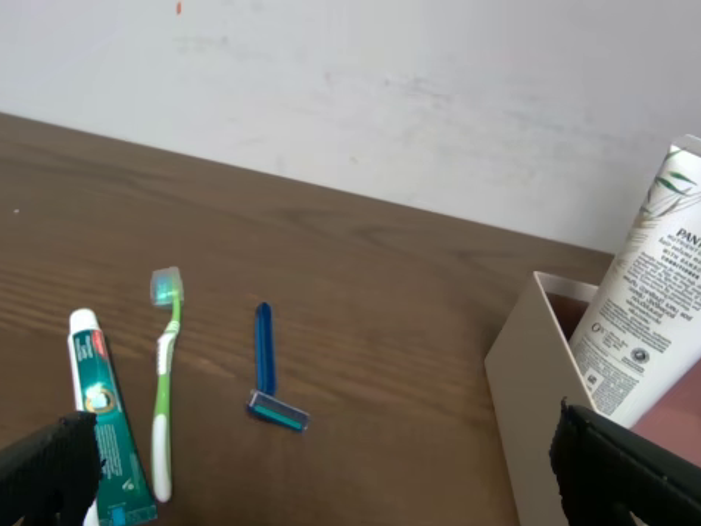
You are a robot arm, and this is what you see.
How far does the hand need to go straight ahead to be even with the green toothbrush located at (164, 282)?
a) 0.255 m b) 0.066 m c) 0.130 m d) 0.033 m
a) 0.255 m
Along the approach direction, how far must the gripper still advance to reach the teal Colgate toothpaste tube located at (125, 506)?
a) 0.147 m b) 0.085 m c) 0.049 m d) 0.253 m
b) 0.085 m
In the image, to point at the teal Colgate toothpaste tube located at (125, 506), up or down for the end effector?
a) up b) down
b) down
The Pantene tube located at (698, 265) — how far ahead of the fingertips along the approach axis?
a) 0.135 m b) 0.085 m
a) 0.135 m
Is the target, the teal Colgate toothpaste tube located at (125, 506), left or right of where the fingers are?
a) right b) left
b) left
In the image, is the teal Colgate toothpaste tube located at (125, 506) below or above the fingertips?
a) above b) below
b) below
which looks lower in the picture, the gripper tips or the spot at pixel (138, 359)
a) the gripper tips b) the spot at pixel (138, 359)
a) the gripper tips
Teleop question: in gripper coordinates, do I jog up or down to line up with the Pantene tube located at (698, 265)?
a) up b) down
b) down
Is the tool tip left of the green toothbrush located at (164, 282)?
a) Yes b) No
b) No
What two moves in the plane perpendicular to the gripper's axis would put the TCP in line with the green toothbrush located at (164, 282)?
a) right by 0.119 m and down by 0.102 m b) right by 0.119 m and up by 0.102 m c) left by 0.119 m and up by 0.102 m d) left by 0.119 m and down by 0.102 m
d) left by 0.119 m and down by 0.102 m
